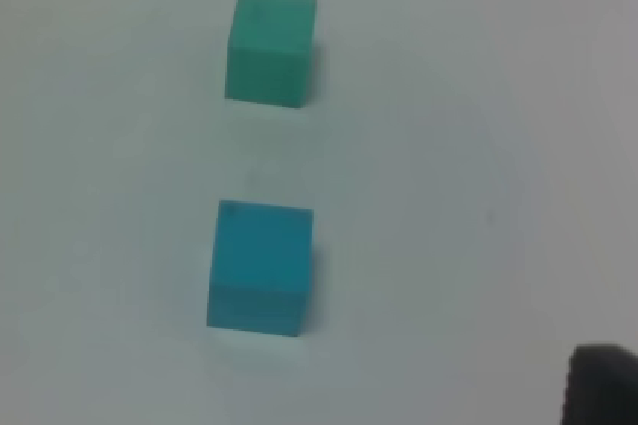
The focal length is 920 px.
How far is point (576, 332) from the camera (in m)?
0.414
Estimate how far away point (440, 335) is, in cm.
41.1
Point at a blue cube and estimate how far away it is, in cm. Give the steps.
Location: (261, 287)
Edge pixels: (254, 331), (269, 206)
Size in the image = √((269 − 254)² + (331 − 206)²) = 126 px
Physical size ≈ 5.5 cm
Distance from the camera = focal length × physical size ÷ size in the image = 920 × 5.5 ÷ 126 = 40.2 cm
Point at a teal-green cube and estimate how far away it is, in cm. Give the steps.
Location: (270, 43)
Edge pixels: (228, 43), (312, 53)
Size in the image = √((312 − 228)² + (53 − 43)²) = 85 px
Physical size ≈ 4.2 cm
Distance from the camera = focal length × physical size ÷ size in the image = 920 × 4.2 ÷ 85 = 45.5 cm
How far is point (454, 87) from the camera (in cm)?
50.5
